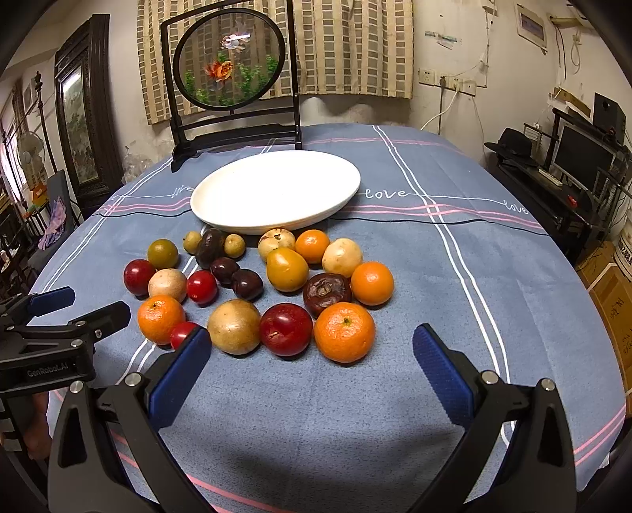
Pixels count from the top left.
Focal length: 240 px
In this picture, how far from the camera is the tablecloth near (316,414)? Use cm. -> I'd say 13.8 cm.
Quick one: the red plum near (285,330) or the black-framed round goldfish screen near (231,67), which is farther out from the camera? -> The black-framed round goldfish screen lies farther out.
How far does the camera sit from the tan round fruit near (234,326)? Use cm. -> About 16.5 cm from the camera.
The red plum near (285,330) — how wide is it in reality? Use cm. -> 3.8 cm or so.
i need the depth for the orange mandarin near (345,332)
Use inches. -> 6.2 in.
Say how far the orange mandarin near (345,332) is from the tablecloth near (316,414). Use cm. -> Looks like 6.1 cm.
